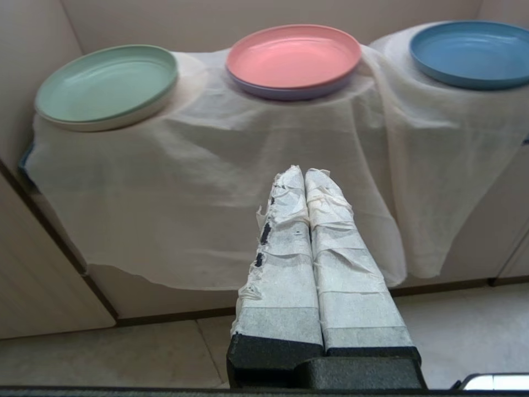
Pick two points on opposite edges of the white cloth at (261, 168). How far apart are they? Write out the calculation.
Real size: about 49.0 cm
Edge pixels: (29, 175), (387, 165)
Size in pixels = sqrt((387 - 29)^2 + (175 - 165)^2) = 358 px
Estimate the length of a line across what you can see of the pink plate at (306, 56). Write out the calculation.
Real size: about 19.6 cm
Edge pixels: (228, 56), (360, 56)
Size in pixels = 360 - 228 = 132 px
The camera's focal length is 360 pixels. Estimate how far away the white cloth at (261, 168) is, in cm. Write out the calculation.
Distance = focal length * real size / size in pixels = 360 * 49.0 / 358 = 49.3 cm
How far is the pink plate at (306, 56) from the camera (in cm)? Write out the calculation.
Distance = focal length * real size / size in pixels = 360 * 19.6 / 132 = 53.5 cm
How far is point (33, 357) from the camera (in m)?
0.766
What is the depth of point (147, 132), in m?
0.458
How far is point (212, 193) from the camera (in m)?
0.468
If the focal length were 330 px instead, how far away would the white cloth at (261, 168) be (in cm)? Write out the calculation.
Distance = focal length * real size / size in pixels = 330 * 49.0 / 358 = 45.2 cm
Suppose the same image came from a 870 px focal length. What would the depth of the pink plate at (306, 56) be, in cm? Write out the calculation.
Distance = focal length * real size / size in pixels = 870 * 19.6 / 132 = 129.2 cm
